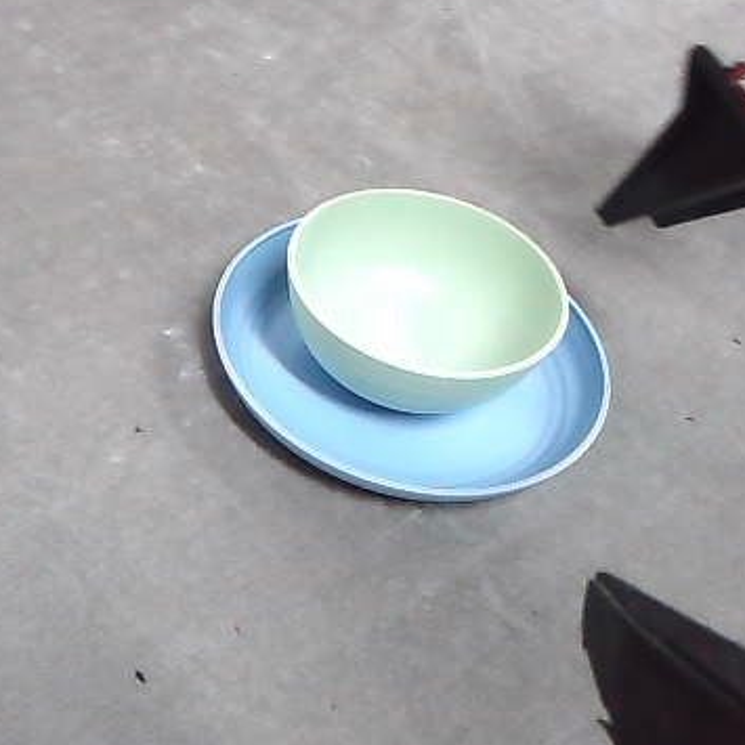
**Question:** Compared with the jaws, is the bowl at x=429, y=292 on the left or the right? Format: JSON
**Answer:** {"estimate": "right"}

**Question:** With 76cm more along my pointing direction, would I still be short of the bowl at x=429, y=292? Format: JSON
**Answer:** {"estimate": false}

